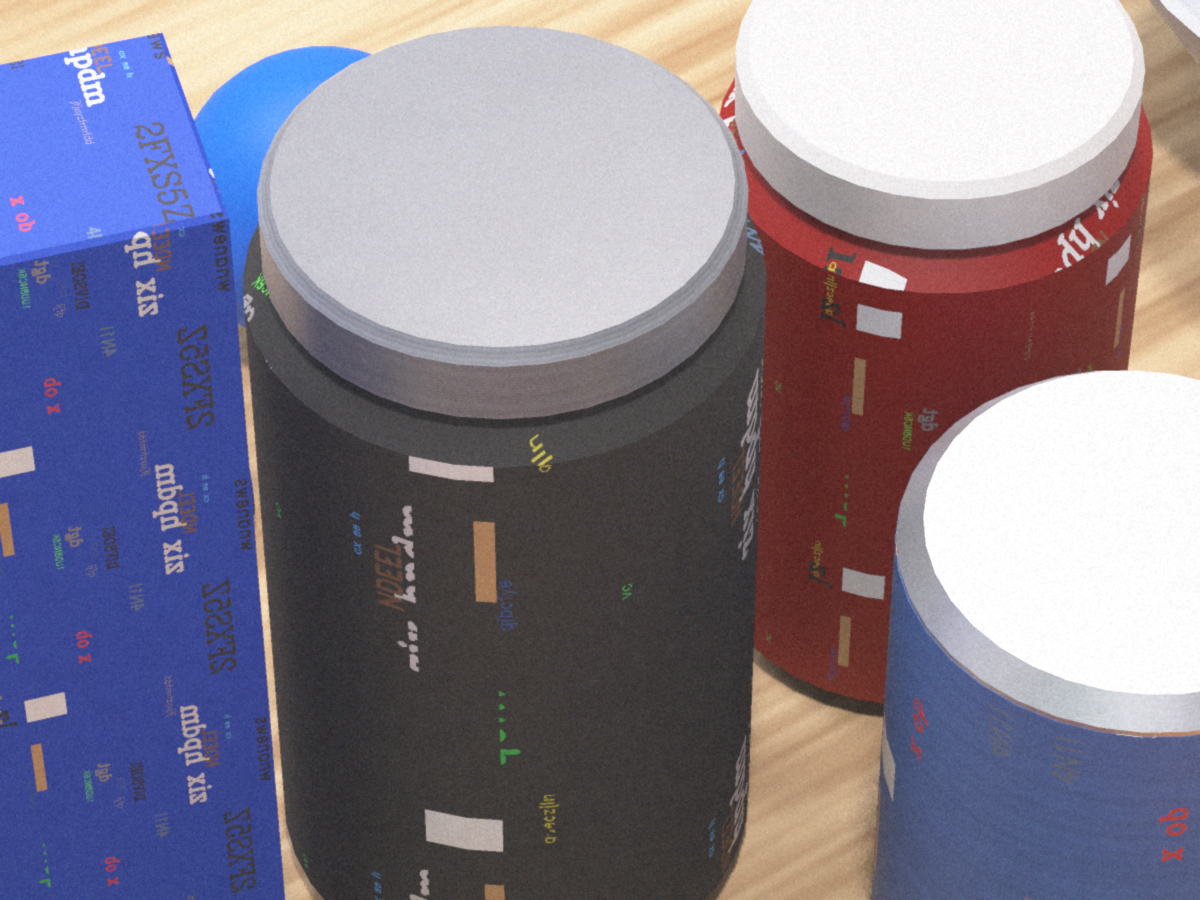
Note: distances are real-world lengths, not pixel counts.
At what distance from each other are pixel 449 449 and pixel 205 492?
41mm

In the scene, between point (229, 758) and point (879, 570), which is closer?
point (229, 758)

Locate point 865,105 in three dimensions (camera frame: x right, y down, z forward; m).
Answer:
(0.042, -0.055, 0.742)

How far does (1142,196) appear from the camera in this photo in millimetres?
757

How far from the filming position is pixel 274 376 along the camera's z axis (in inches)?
27.48

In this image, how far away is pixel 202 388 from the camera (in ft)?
2.126

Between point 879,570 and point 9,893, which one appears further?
point 879,570

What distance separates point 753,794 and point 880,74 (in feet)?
0.449

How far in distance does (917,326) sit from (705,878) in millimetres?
104

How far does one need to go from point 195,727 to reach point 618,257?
0.313 ft

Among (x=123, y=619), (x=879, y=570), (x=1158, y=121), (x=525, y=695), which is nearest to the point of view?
(x=123, y=619)

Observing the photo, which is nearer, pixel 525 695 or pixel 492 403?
pixel 492 403

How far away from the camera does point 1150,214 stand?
909mm

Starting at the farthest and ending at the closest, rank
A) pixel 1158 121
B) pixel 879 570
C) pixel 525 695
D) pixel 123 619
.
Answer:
pixel 1158 121 → pixel 879 570 → pixel 525 695 → pixel 123 619

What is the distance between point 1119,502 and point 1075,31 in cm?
8.9

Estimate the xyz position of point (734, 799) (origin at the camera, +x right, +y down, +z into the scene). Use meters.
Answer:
(0.023, 0.059, 0.781)

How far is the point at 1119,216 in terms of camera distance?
752 mm

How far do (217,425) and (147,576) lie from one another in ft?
0.100

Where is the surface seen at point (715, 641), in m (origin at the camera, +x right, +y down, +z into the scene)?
(0.018, 0.030, 0.739)

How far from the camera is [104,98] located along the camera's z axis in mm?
641

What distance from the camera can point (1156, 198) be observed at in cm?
91.2

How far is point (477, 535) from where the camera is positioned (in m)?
0.696

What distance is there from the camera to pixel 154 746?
2.295 ft
